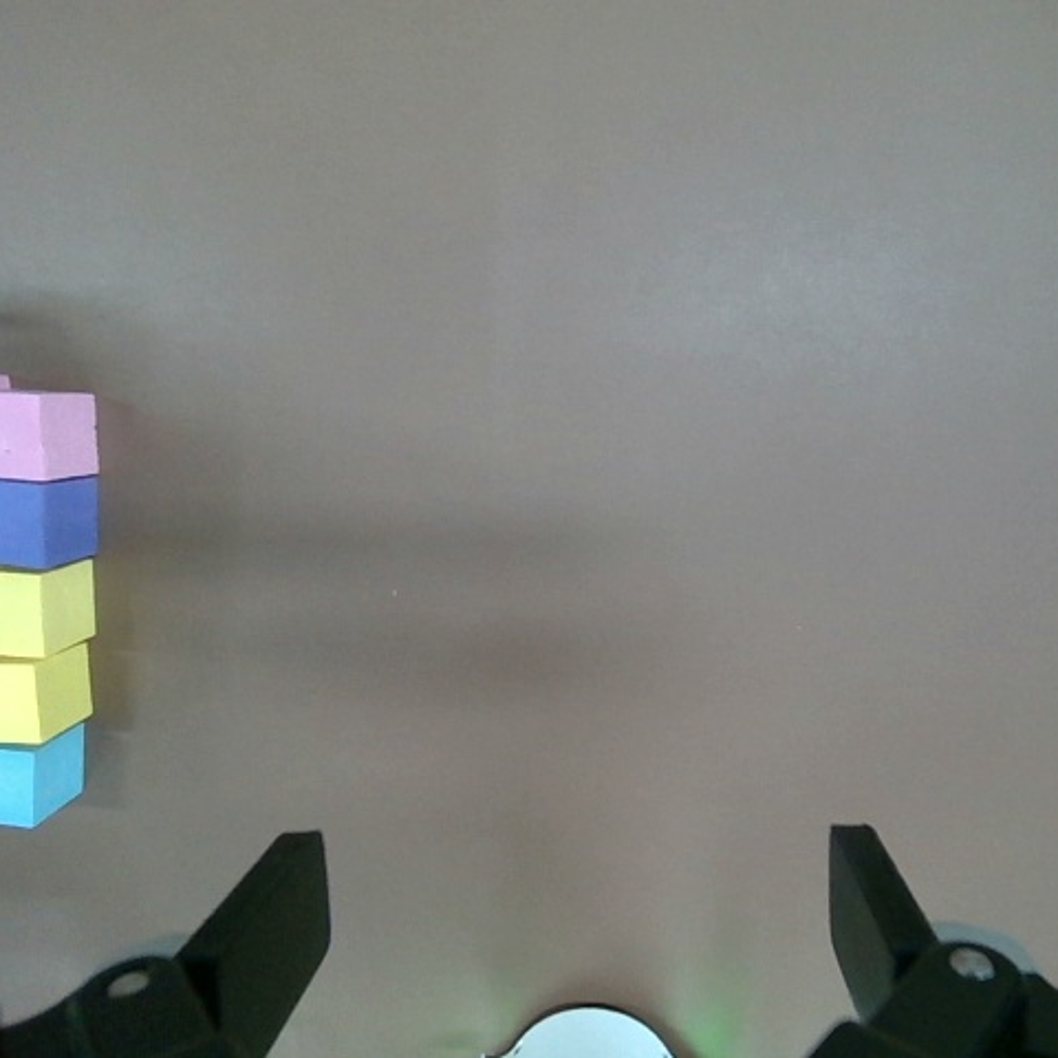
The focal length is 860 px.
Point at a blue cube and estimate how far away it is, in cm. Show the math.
Pixel: (16, 523)
Edges: (28, 482), (29, 568)
Size in the image = √((29 − 28)² + (568 − 482)²) = 86 px
Physical size ≈ 6.1 cm
Distance from the camera = focal length × physical size / size in the image = 860 × 6.1 / 86 = 61.0 cm
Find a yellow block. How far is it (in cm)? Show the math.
Pixel: (9, 699)
Edges: (18, 660), (27, 743)
Size in the image = √((27 − 18)² + (743 − 660)²) = 83 px
Physical size ≈ 6.3 cm
Distance from the camera = focal length × physical size / size in the image = 860 × 6.3 / 83 = 65.3 cm
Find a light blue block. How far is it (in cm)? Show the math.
Pixel: (5, 783)
Edges: (15, 745), (28, 828)
Size in the image = √((28 − 15)² + (828 − 745)²) = 84 px
Physical size ≈ 6.5 cm
Distance from the camera = focal length × physical size / size in the image = 860 × 6.5 / 84 = 66.5 cm
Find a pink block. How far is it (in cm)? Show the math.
Pixel: (20, 435)
Edges: (24, 391), (24, 479)
Size in the image = 479 − 391 = 88 px
Physical size ≈ 6.0 cm
Distance from the camera = focal length × physical size / size in the image = 860 × 6.0 / 88 = 58.6 cm
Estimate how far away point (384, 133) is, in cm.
60.0
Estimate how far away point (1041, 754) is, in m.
0.67
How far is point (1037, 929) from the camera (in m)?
0.70
